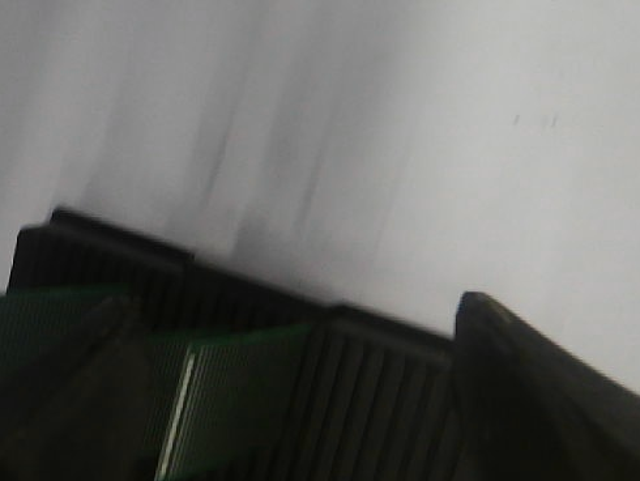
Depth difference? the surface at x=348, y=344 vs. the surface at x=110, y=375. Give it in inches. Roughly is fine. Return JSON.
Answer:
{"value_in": 8}
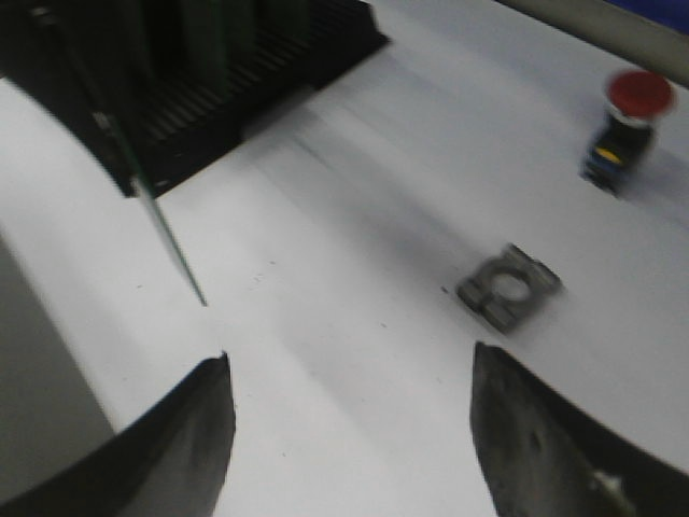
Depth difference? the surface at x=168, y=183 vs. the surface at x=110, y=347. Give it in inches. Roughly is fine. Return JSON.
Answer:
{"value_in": 3}
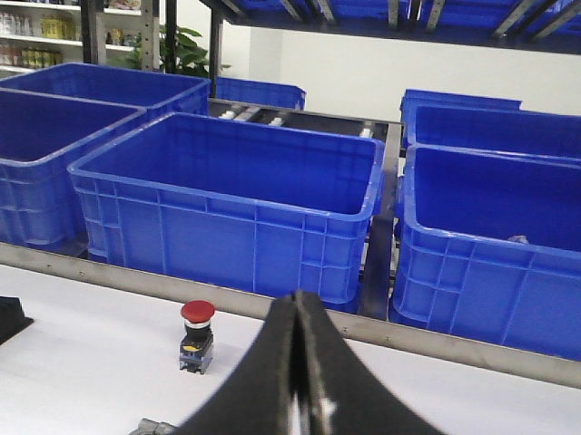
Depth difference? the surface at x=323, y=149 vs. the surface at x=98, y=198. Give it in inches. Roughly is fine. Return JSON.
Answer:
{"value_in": 8}
